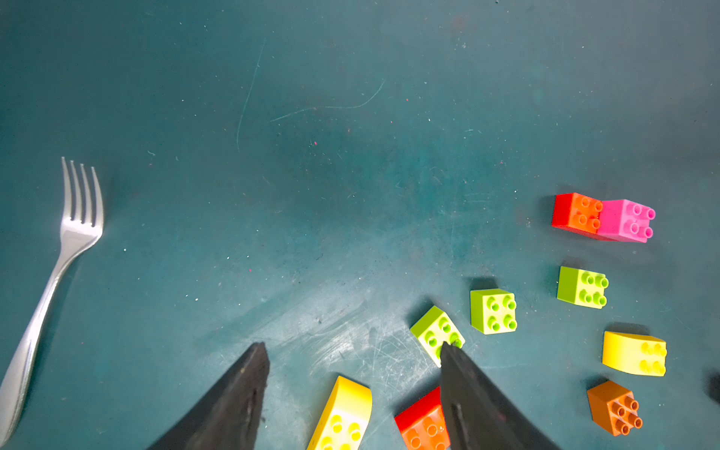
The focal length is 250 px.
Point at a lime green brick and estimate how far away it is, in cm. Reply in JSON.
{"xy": [433, 330], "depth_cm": 21.4}
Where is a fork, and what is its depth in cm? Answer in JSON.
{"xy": [81, 230], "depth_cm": 18.5}
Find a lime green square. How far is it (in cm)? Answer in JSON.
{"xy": [491, 302], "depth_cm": 21.8}
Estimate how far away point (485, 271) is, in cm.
24.0
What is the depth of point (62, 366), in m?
0.18
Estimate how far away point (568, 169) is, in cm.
25.8
